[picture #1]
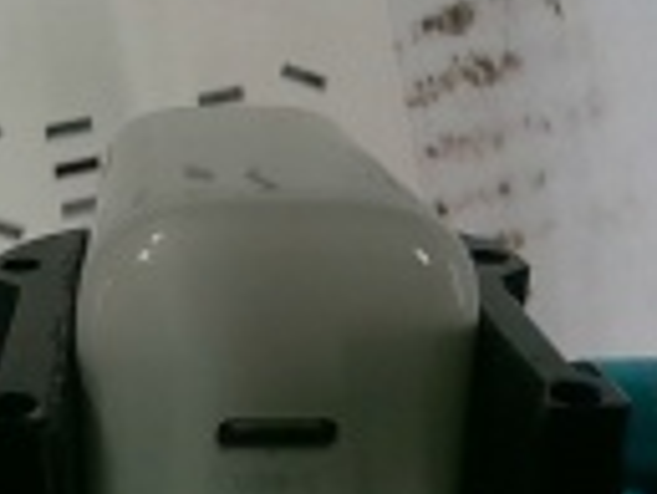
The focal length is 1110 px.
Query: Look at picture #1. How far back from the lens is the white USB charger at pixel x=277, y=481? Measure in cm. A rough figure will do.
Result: 9 centimeters
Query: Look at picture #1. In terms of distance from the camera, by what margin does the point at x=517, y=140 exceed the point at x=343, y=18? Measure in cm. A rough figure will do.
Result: 4 centimeters
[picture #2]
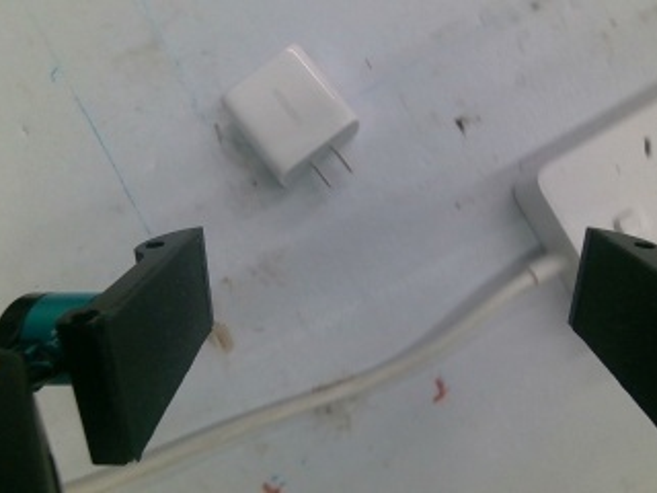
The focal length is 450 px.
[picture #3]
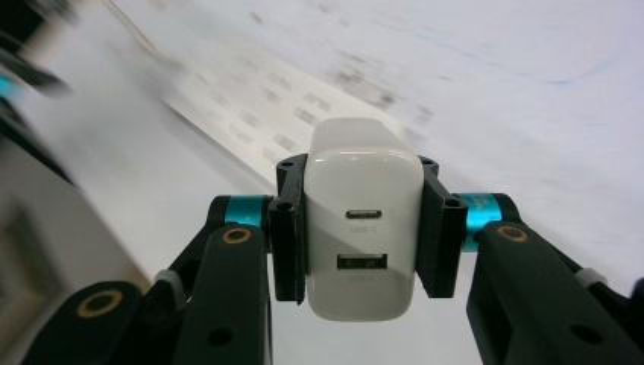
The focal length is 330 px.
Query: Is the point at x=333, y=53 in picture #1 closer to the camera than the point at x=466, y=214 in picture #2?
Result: yes
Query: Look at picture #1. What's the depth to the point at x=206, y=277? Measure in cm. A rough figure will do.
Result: 8 centimeters
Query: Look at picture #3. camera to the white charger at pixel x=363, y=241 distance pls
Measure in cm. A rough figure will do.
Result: 9 centimeters
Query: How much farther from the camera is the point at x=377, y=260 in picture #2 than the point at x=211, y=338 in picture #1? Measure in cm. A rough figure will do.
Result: 14 centimeters
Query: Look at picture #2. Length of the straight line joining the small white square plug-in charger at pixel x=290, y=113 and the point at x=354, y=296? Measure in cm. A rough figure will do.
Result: 9 centimeters
